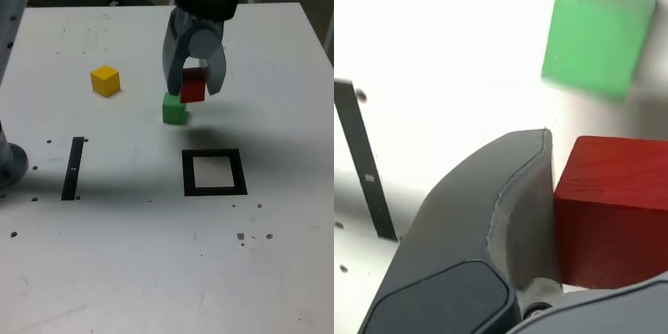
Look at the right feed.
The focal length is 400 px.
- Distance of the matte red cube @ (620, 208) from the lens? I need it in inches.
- Approximately 4.3 in
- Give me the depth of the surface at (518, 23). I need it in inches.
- Approximately 8.3 in
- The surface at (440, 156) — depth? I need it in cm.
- Approximately 28.7 cm
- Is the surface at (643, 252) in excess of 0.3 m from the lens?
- No
